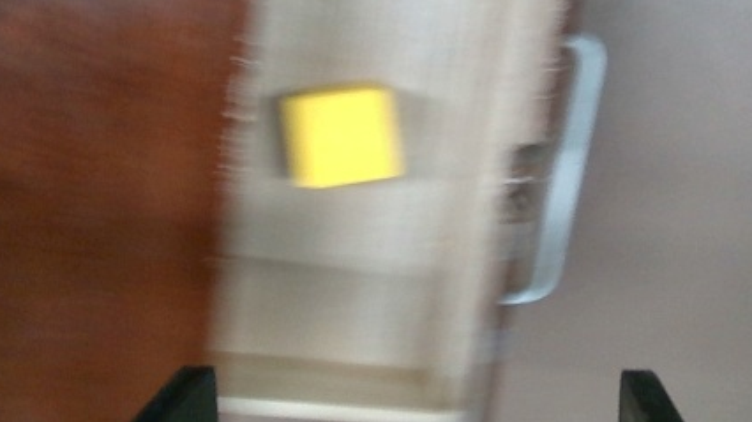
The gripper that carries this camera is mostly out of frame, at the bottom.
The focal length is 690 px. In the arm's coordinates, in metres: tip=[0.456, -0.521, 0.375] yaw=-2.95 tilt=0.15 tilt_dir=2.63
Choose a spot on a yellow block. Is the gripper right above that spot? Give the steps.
Yellow block: pixel (339, 129)
Where the gripper would land: (396, 174)
Gap right in the image ≈ -0.029 m
Gap up in the image ≈ 0.036 m
Image right, in the arm's axes = (cos(yaw), sin(yaw)) = (cos(-2.95), sin(-2.95)) = (-0.982, -0.190)
Image up, in the arm's axes = (-sin(yaw), cos(yaw)) = (0.190, -0.982)
Move = gap right × image right + gap up × image up = -0.029 × (-0.982, -0.190) + 0.036 × (0.190, -0.982) = (0.035, -0.030) m
Goal = tip + move = (0.456, -0.521) + (0.035, -0.030) = (0.491, -0.551) m
Distance to move = √(0.035² + (-0.030)²) = 0.046 m
Lined up (within 0.02 m)? 0.046 ≥ 0.02, so no
